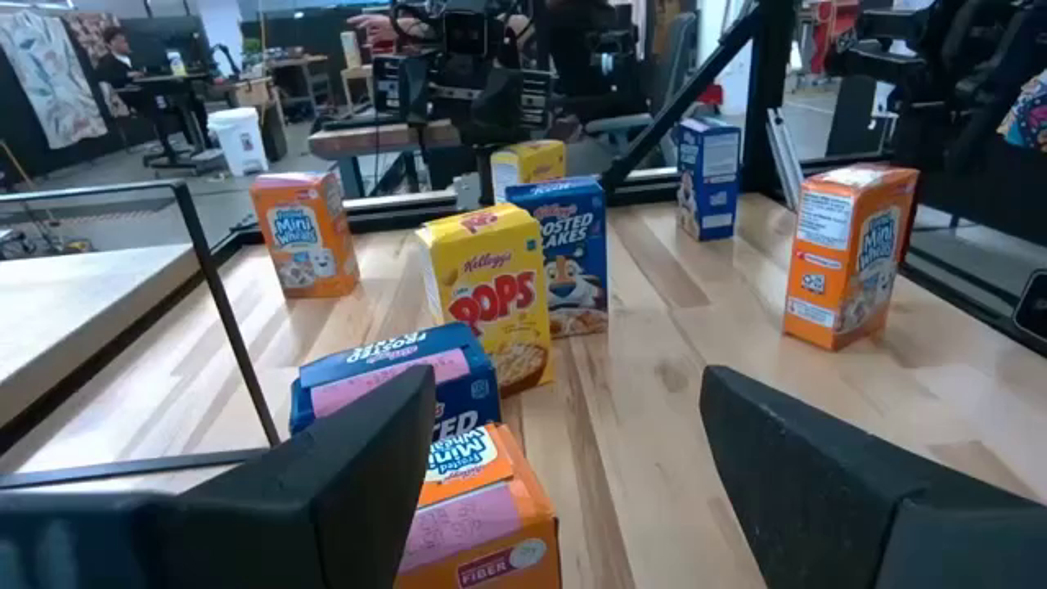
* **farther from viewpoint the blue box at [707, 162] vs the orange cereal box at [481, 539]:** the blue box
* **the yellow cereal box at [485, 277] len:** 12.8 centimeters
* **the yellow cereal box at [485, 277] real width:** 7.6 centimeters
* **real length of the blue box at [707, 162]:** 13.1 centimeters
